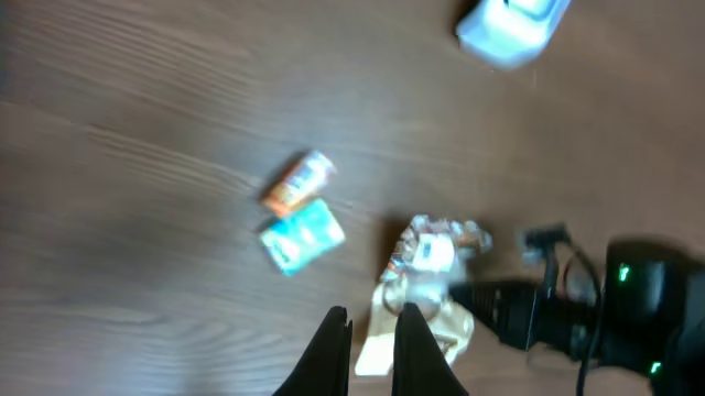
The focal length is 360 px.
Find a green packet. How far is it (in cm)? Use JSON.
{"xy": [304, 234], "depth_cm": 36.9}
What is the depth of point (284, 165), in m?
0.387
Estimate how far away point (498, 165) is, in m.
0.479
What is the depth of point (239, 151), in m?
0.371
